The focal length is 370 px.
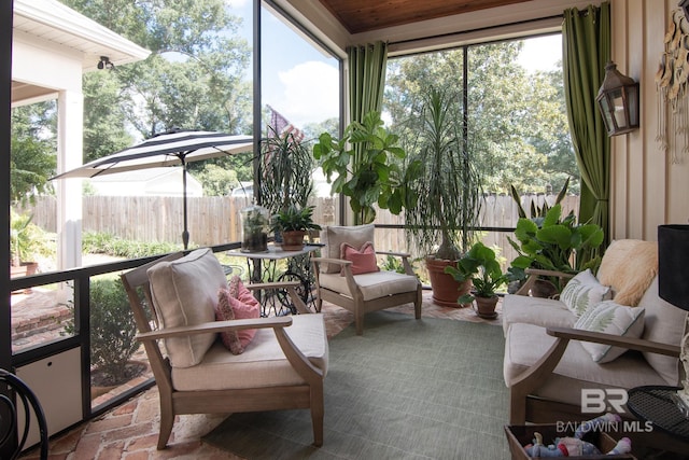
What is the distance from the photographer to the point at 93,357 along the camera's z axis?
85.4 inches

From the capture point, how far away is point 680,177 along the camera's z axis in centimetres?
227

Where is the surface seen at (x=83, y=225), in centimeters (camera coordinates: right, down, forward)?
(-154, -3, 219)

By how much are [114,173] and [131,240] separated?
441 mm

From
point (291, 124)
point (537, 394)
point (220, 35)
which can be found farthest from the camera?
point (291, 124)

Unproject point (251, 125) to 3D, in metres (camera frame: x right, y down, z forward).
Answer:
(-0.90, -1.01, 3.56)

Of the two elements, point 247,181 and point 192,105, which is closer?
point 192,105

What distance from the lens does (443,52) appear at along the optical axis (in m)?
4.79

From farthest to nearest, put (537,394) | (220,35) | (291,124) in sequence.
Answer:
1. (291,124)
2. (220,35)
3. (537,394)

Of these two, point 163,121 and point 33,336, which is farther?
point 163,121

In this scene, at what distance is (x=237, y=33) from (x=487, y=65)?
3008 mm

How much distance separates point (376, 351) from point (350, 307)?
1.89 feet

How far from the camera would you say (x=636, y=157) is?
9.83 feet

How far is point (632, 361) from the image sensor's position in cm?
173

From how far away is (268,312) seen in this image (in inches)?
151

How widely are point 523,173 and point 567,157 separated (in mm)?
480

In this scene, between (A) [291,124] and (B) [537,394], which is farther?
(A) [291,124]

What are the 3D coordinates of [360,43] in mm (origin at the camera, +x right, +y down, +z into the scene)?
(216, -2579, 5121)

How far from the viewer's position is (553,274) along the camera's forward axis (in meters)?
2.85

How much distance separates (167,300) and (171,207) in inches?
52.7

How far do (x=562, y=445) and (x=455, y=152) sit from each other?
135 inches

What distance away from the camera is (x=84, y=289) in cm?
203

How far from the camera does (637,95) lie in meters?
2.88
